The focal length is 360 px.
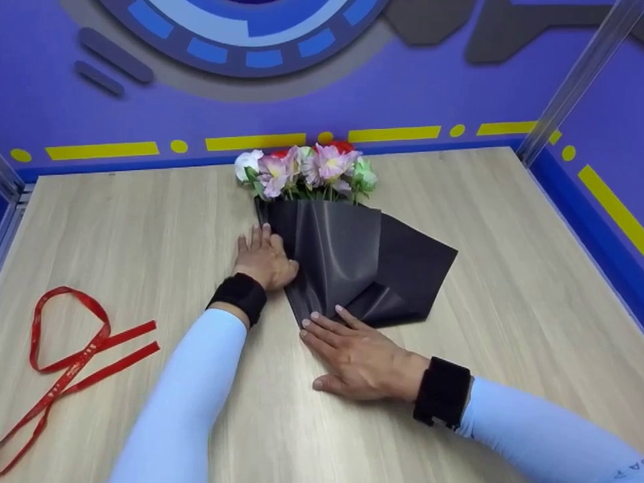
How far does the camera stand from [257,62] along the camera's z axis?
633 mm

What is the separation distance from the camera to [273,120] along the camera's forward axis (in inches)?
29.68

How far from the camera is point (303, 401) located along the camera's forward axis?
0.533 meters

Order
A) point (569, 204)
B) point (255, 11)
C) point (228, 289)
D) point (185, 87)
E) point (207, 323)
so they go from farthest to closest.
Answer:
point (569, 204)
point (185, 87)
point (255, 11)
point (228, 289)
point (207, 323)

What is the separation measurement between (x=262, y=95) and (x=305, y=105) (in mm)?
94

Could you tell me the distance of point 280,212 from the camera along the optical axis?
27.57 inches

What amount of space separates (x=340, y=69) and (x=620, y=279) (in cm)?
69.1

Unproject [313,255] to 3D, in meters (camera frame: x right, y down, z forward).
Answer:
(-0.017, 0.025, 0.653)

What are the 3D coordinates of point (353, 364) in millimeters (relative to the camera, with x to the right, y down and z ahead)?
(44, 175, 509)

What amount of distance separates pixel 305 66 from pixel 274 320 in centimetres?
46.7

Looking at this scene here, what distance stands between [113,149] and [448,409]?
772 millimetres

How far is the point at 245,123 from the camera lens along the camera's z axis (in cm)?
75.0

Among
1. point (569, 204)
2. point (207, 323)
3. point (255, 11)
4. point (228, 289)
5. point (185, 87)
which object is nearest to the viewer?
point (207, 323)

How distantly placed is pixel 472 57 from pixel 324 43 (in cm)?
29.5

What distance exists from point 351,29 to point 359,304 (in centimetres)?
47.9

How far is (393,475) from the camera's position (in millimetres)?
493

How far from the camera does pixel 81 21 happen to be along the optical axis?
0.536 m

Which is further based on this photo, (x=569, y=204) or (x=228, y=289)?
(x=569, y=204)

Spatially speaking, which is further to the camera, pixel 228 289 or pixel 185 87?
pixel 185 87

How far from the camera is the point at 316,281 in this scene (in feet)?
2.085

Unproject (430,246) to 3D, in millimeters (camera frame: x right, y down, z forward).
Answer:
(214, 9, 714)

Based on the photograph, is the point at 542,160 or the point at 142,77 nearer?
the point at 142,77

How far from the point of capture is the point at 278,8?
0.572m
